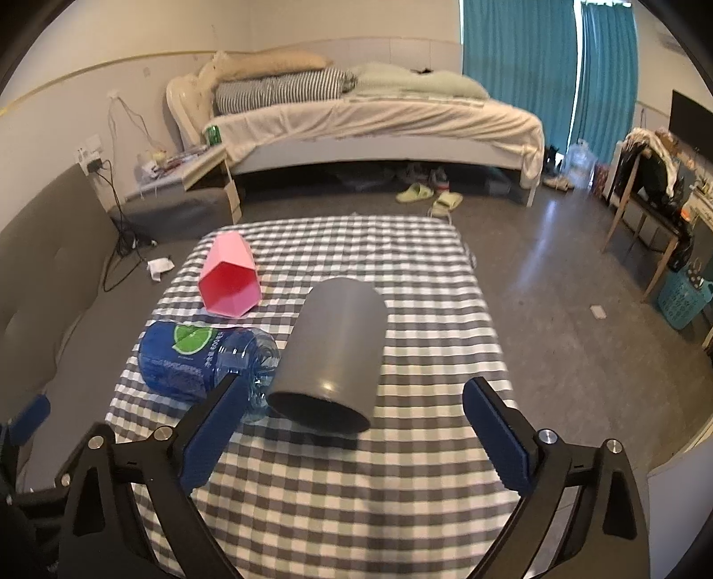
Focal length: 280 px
the grey cup located at column 333, row 352 width (real) - 7 centimetres
3D distance between the checkered table located at column 401, row 490 and the grey cup located at column 333, row 352 - 11 centimetres
